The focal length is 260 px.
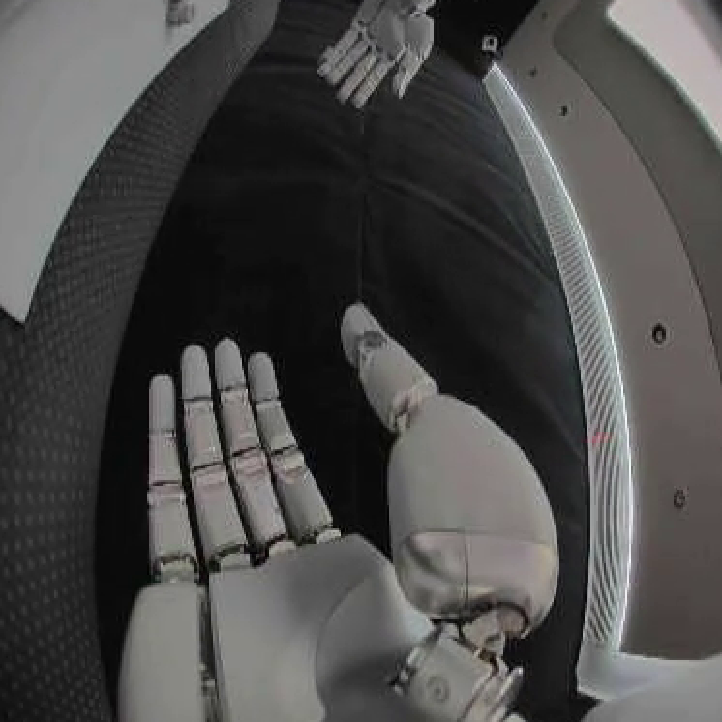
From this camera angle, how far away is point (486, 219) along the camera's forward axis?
43.82 inches

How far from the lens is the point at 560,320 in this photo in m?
1.200

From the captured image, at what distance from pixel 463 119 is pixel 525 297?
3.768ft

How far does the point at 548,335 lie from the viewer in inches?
42.47

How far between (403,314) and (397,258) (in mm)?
158

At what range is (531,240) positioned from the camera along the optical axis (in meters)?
1.304

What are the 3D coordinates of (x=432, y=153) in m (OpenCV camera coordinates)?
(0.345, -0.785, 1.077)

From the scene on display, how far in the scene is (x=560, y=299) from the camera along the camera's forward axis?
1.283 metres

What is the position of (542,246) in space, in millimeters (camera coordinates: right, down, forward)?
(1143, -590, 1374)

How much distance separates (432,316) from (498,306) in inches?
15.00

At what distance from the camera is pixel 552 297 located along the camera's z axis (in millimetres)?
1229

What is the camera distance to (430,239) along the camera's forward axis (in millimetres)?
871

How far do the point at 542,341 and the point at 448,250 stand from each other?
58.6 centimetres

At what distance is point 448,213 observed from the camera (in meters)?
0.970

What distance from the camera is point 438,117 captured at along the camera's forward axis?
4.162ft

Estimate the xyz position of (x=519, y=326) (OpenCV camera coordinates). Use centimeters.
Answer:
(65.8, -12.5, 97.3)

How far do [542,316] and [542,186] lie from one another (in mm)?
1147

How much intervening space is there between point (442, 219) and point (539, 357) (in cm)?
61.6
